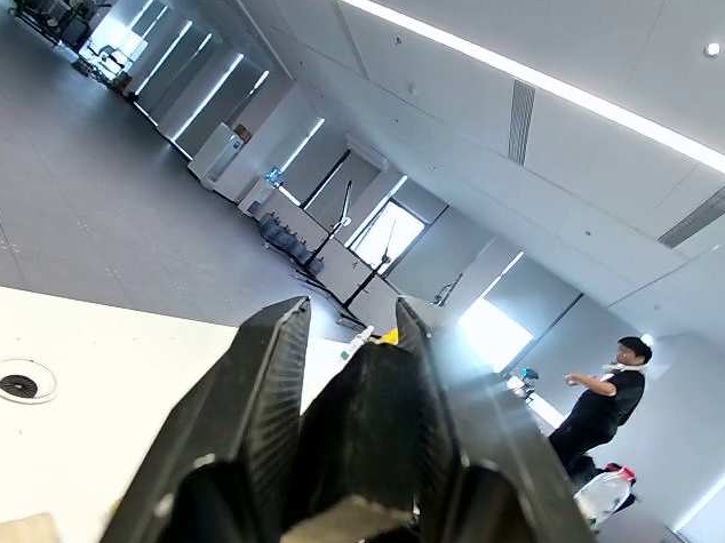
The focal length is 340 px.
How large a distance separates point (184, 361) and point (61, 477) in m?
0.24

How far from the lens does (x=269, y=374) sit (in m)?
0.06

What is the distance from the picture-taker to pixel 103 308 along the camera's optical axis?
46.9 cm

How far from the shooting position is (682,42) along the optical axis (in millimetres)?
1503

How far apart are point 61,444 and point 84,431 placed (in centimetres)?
2.4

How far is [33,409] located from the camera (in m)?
0.29

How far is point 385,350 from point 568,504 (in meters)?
0.04

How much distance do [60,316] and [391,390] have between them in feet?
1.61

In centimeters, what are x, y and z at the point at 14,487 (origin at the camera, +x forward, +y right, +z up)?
(23.2, -24.9, -15.5)

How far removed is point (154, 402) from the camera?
1.292 ft

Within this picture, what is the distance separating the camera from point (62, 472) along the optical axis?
26.5cm

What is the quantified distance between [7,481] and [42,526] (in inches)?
2.37

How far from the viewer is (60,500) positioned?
24.7cm

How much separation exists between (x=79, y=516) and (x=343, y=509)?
320 millimetres

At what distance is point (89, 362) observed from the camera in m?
0.38

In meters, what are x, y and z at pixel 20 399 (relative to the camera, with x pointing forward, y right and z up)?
(0.289, -0.296, -0.111)

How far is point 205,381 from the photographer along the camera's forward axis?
2.29 inches

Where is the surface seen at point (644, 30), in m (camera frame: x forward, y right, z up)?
(1.577, 1.255, 1.072)
